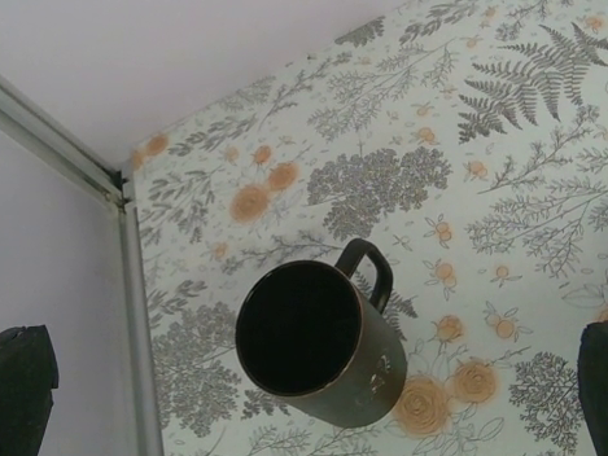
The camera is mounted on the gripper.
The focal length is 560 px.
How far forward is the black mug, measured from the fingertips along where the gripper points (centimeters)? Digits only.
24.0
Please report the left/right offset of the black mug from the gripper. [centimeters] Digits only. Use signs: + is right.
+0.6
